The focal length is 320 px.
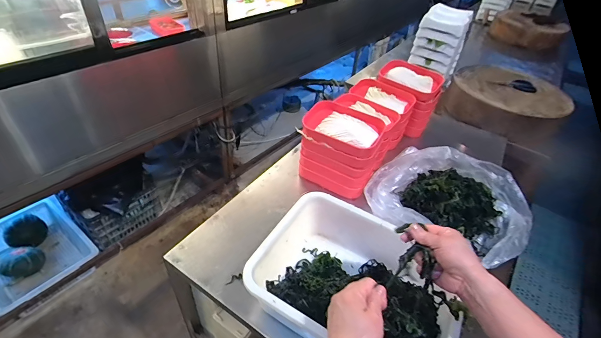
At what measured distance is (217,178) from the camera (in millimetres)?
1684

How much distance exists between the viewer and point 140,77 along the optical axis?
5.204 feet

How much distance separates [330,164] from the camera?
771 mm

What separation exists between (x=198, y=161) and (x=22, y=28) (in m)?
0.961

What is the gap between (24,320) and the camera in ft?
3.935

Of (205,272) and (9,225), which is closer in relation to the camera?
(205,272)

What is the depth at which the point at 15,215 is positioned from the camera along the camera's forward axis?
4.537 feet

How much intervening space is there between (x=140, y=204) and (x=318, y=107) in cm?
107.1

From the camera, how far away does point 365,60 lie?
218.5 cm

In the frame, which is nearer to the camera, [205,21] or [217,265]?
[217,265]

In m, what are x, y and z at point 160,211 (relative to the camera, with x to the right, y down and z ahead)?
(-0.708, 0.217, 1.597)

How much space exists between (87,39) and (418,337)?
1.131 meters

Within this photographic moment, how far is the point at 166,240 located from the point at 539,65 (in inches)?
78.38

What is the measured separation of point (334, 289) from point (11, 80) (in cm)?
104.1

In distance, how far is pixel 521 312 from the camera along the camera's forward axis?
402 millimetres

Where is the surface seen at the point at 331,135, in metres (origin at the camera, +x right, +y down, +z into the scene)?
(0.073, -0.079, 0.741)

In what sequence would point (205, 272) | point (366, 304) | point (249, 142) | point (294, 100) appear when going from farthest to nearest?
point (294, 100)
point (249, 142)
point (205, 272)
point (366, 304)

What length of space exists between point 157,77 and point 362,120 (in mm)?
1239

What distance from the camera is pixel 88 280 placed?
1350 mm

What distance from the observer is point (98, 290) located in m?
1.331

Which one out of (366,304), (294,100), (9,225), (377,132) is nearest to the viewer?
(366,304)

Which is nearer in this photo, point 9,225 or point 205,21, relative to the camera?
point 205,21

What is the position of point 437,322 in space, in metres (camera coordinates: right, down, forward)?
(0.230, 0.258, 0.529)
